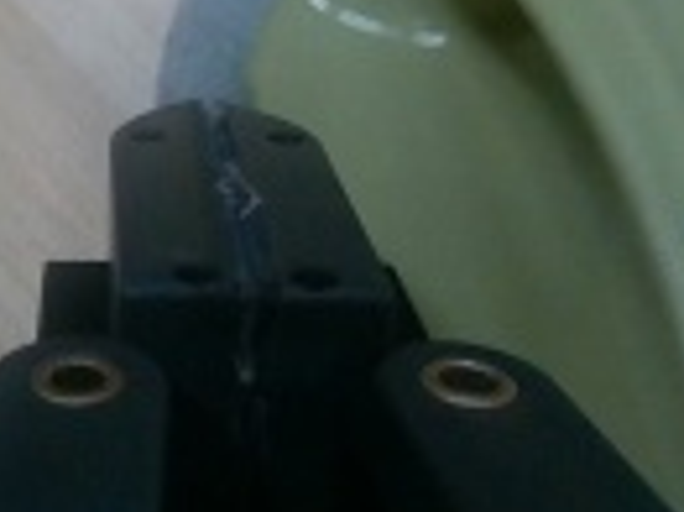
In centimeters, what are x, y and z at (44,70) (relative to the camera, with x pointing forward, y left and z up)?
(15.2, 4.1, 2.6)

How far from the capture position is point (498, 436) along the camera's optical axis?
7.3cm

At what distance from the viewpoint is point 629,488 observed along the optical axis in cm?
7.0

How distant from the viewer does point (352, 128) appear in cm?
14.1

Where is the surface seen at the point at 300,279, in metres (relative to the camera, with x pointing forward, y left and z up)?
(0.084, 0.003, -0.002)

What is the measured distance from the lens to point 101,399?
0.231 ft

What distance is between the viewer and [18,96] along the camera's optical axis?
15.0 cm

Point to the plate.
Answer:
[665,284]

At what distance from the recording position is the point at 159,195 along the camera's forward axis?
0.09 metres

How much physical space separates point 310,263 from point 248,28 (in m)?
0.08

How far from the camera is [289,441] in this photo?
0.08m

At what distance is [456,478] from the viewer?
6.9 centimetres
